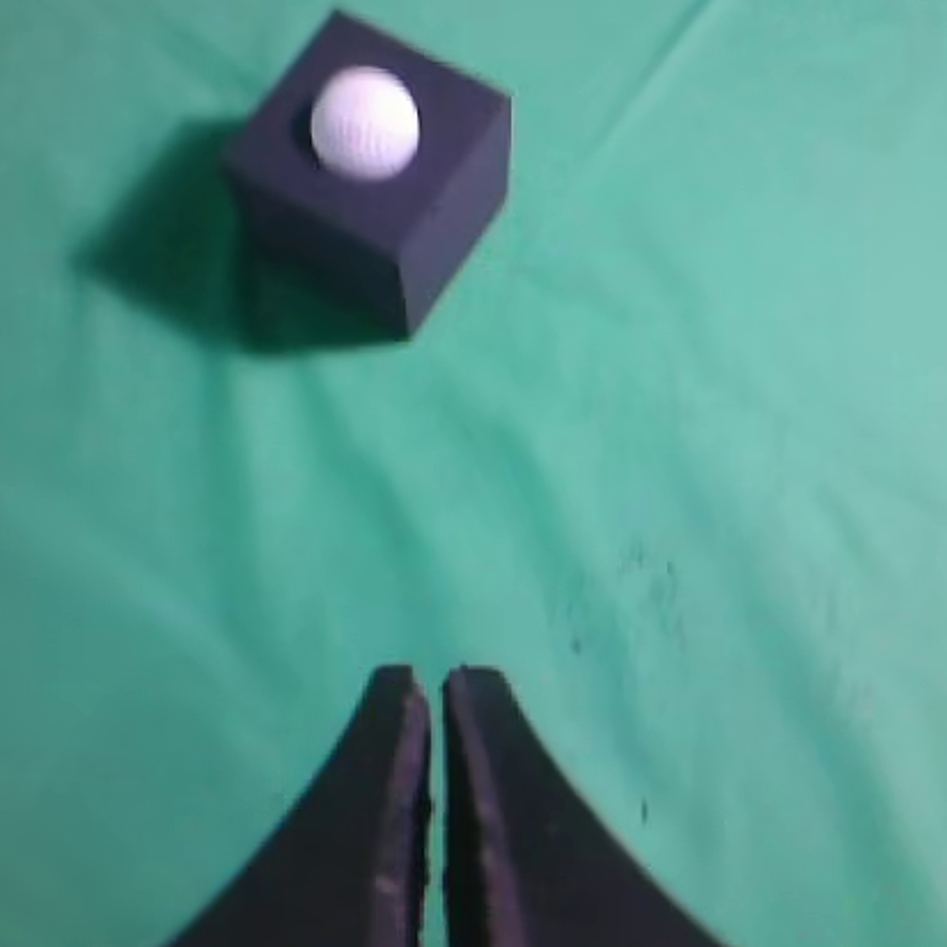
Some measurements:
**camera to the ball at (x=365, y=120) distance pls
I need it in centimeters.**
The depth of the ball at (x=365, y=120) is 41.7 cm.

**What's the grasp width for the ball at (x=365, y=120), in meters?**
The width across the ball at (x=365, y=120) works out to 0.040 m.

